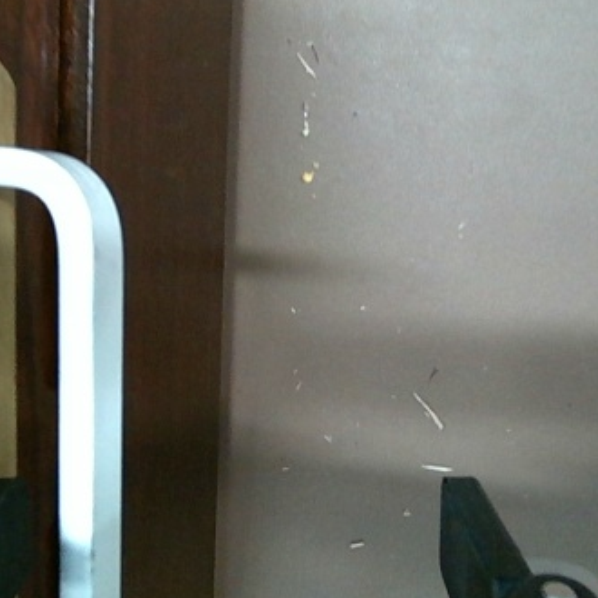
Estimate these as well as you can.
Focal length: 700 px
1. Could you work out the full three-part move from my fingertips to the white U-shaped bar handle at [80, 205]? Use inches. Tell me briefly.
The fingertips need to go 1.0 in left, 2.8 in up and 1.1 in back.
